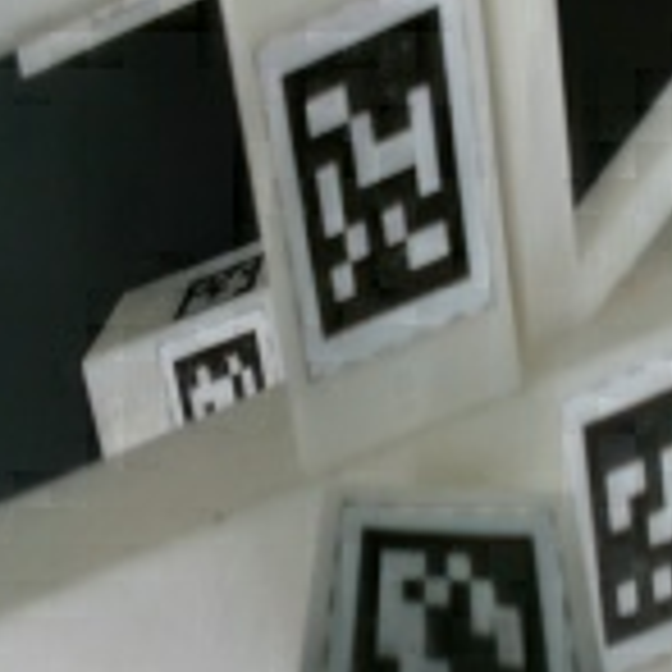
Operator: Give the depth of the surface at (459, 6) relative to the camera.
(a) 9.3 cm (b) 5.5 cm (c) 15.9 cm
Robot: (a)
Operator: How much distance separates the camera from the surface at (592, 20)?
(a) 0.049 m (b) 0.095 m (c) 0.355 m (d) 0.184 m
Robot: (d)
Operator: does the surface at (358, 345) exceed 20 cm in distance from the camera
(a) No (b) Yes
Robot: (a)
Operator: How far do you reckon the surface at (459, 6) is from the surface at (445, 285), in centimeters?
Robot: 2.1 cm.
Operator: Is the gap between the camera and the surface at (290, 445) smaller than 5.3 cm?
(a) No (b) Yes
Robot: (a)
